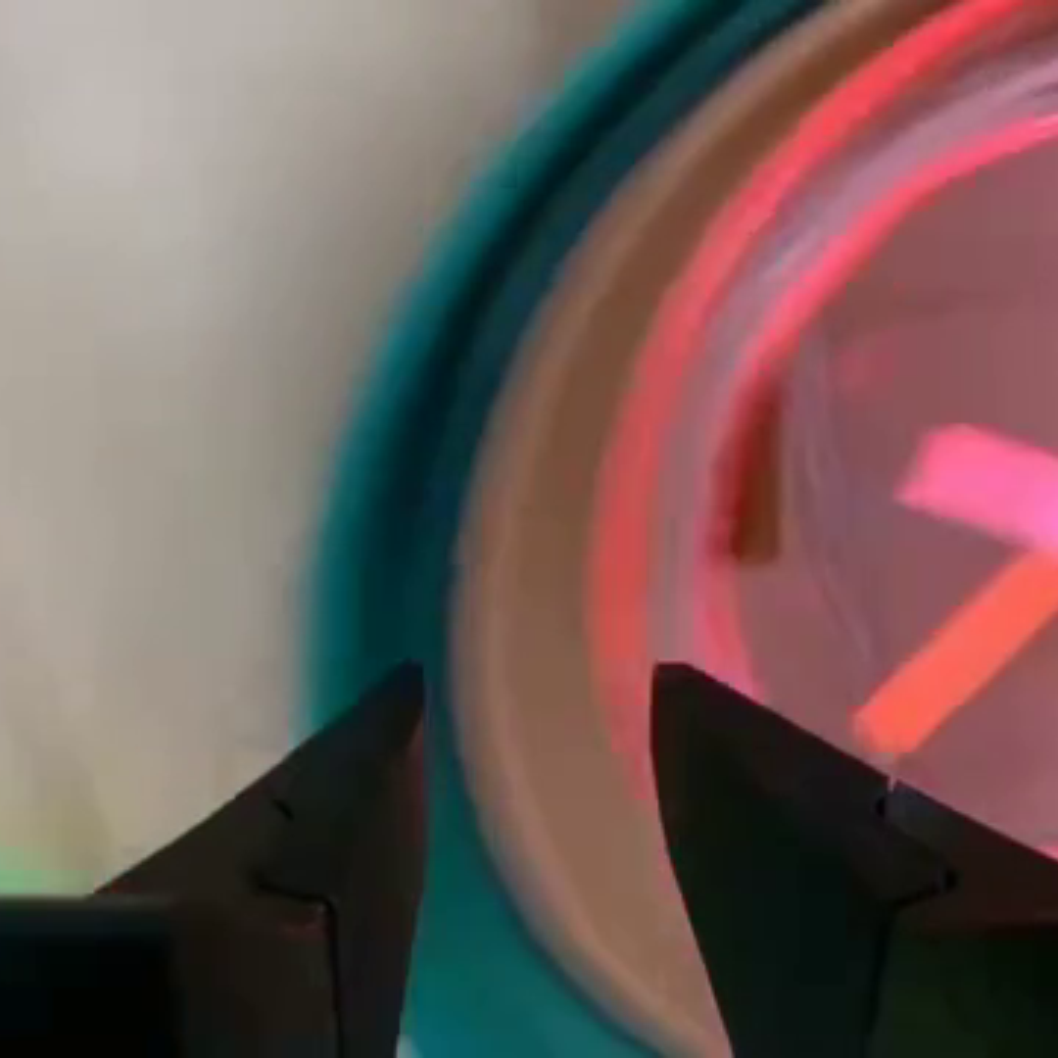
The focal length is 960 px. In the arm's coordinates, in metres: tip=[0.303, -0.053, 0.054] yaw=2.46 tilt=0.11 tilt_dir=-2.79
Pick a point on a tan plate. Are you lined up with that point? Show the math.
Tan plate: pixel (542, 504)
Going straight down, the gripper lands at: (517, 571)
Gap right in the image ≈ 0.004 m
Gap up in the image ≈ 0.011 m
Image right, in the arm's axes = (cos(yaw), sin(yaw)) = (cos(2.46), sin(2.46)) = (-0.777, 0.630)
Image up, in the arm's axes = (-sin(yaw), cos(yaw)) = (-0.630, -0.777)
Move = gap right × image right + gap up × image up = 0.004 × (-0.777, 0.630) + 0.011 × (-0.630, -0.777) = (-0.010, -0.006) m
Target = tip + move = (0.303, -0.053) + (-0.010, -0.006) = (0.293, -0.059) m
Length of the move = √((-0.010)² + (-0.006)²) = 0.012 m
Lined up (within 0.02 m)? 0.012 < 0.02, so yes
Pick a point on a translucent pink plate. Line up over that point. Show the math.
Translucent pink plate: pixel (1000, 324)
Going straight down, the gripper lands at: (517, 571)
Gap right in the image ≈ 0.077 m
Gap up in the image ≈ 0.039 m
Image right, in the arm's axes = (cos(yaw), sin(yaw)) = (cos(2.46), sin(2.46)) = (-0.777, 0.630)
Image up, in the arm's axes = (-sin(yaw), cos(yaw)) = (-0.630, -0.777)
Move = gap right × image right + gap up × image up = 0.077 × (-0.777, 0.630) + 0.039 × (-0.630, -0.777) = (-0.084, 0.018) m
Target = tip + move = (0.303, -0.053) + (-0.084, 0.018) = (0.219, -0.035) m
Length of the move = √((-0.084)² + 0.018²) = 0.086 m
Lined up already (within 0.02 m)? 0.086 ≥ 0.02, so no
